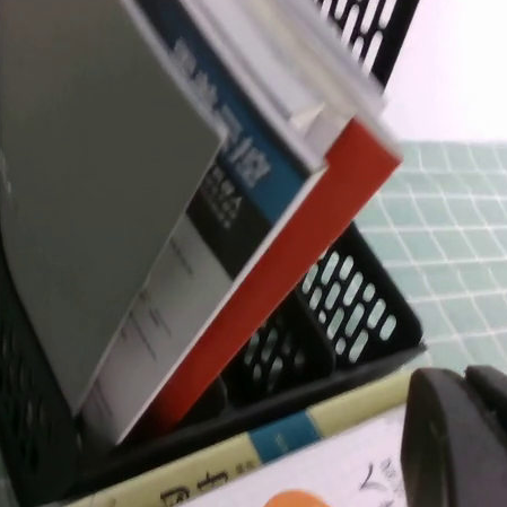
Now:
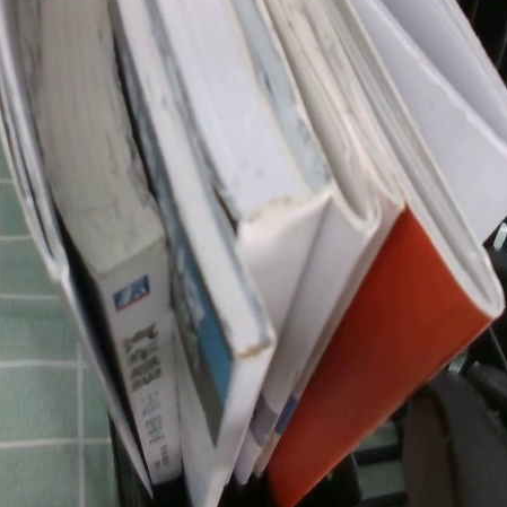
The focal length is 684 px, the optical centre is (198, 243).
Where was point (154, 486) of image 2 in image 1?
[69, 412]
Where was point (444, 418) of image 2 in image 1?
on the gripper
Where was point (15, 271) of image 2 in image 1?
out of view
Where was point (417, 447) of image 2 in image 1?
on the gripper
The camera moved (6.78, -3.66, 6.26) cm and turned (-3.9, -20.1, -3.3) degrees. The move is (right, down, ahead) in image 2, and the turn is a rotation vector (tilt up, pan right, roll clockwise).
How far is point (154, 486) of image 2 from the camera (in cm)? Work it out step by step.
Same point in image 1: (69, 412)
Lens distortion: small
Corrected for the turn = (69, 412) rotated by (3.9, 20.1, 3.3) degrees = (303, 361)
Disparity in x = 303 - 154 = 149 px
Pixels from centre = 303 - 198 = 105 px
Depth = (focal length * move right - pixels from centre * move ahead) / disparity = (684 * 6.78 - 105 * 6.26) / 149 = (4637.52 - 657.3) / 149 = 3980.22 / 149 = 26.7 cm
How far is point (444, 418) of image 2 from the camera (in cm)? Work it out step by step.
Same point in image 1: it moves with the camera, so can't triangulate
Depth ~ 9.6 cm
